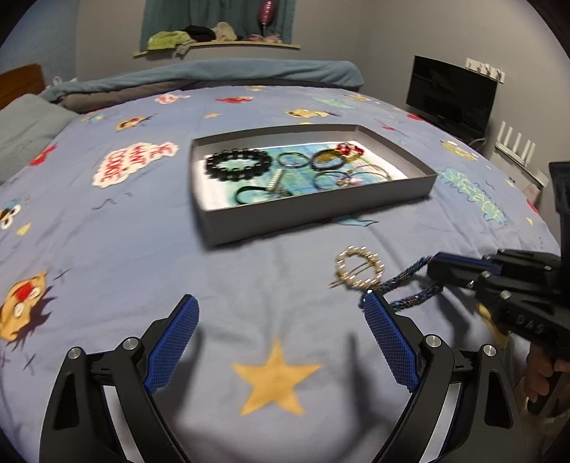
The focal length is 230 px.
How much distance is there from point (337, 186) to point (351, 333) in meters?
0.182

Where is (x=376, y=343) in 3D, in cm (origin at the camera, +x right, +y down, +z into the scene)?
(6.0, 7.3, 12.7)

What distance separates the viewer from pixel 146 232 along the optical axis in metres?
0.190

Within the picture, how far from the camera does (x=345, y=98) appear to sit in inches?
31.73

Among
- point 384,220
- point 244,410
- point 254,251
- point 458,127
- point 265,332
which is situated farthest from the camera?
point 458,127

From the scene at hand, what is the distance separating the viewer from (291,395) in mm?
105

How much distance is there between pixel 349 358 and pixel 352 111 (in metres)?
0.702

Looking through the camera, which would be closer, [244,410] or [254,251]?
[244,410]

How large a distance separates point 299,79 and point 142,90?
2.576 feet

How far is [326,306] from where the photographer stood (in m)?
0.148

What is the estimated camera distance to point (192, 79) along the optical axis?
2.761 ft

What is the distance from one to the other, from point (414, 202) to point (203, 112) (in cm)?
55.2

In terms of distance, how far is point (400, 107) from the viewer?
5.073ft

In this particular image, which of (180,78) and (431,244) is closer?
(431,244)

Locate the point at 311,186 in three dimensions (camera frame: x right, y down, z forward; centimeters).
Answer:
(3.2, -5.3, 26.2)

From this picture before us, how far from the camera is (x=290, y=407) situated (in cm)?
9.9

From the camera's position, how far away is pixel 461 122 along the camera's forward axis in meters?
1.016

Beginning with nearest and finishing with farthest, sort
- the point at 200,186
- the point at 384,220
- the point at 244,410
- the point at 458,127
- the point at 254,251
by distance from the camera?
the point at 244,410
the point at 254,251
the point at 384,220
the point at 200,186
the point at 458,127

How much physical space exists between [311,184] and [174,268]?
0.179 metres

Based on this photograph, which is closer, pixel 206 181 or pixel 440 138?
pixel 206 181

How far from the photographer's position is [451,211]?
0.248m

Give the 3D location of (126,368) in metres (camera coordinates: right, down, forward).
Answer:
(-0.054, 0.047, 0.052)

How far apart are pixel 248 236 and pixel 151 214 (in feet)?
0.373
